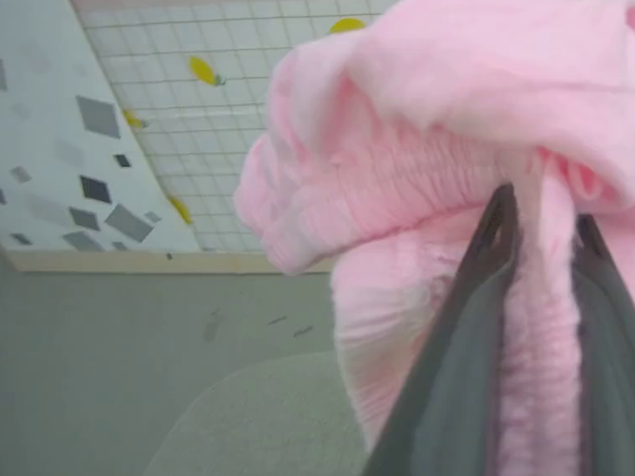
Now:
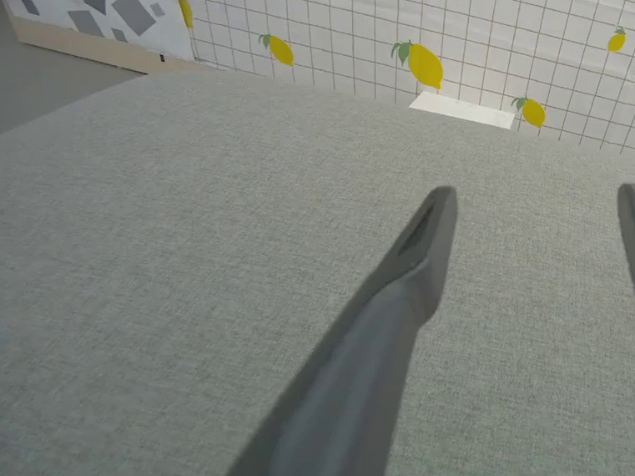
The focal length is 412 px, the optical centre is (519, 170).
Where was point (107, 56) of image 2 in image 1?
[112, 266]
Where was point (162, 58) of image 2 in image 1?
[169, 256]
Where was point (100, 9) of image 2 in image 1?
[94, 227]
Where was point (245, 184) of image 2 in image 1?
out of view
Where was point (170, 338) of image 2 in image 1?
out of view
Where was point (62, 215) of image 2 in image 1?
out of view
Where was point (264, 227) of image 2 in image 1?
out of view
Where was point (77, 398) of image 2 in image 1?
out of view
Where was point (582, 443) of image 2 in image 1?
out of view
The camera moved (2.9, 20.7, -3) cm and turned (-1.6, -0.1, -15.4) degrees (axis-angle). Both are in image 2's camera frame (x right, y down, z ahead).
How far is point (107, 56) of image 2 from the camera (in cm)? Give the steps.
Same point in image 1: (112, 266)
Lens distortion: too large to triangulate
Depth by eye ≈ 90.7 cm
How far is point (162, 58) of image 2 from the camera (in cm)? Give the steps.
Same point in image 1: (169, 256)
Lens distortion: too large to triangulate
Depth by eye ≈ 89.3 cm
